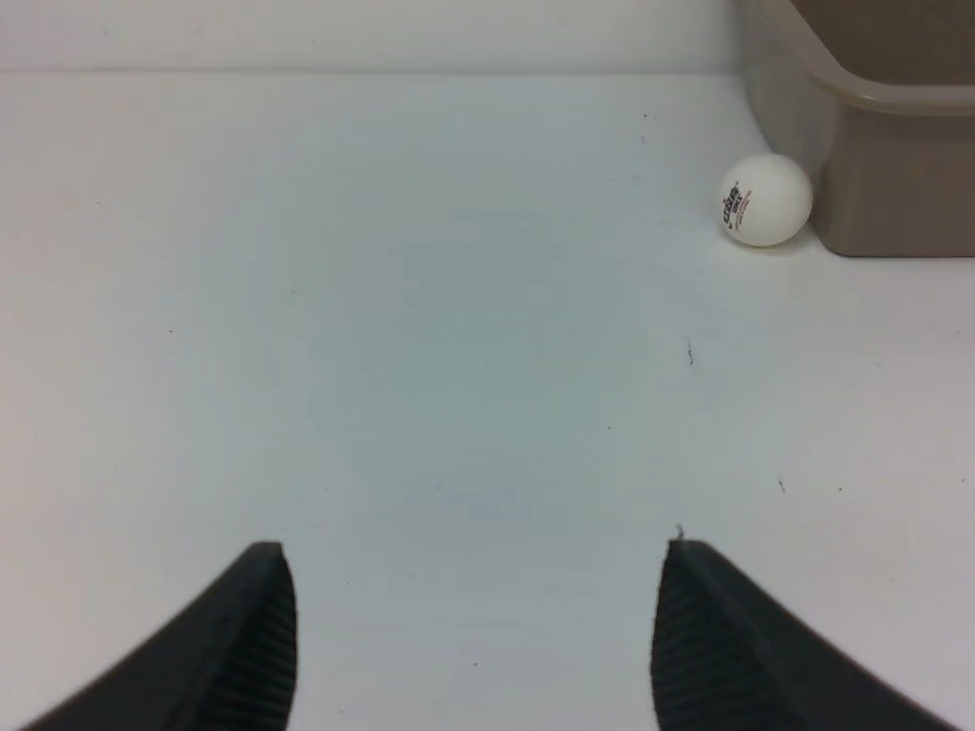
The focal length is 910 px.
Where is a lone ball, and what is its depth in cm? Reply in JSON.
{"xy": [765, 200], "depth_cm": 39.0}
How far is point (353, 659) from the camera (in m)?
0.257
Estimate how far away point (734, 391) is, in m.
0.342
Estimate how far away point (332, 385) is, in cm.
34.3
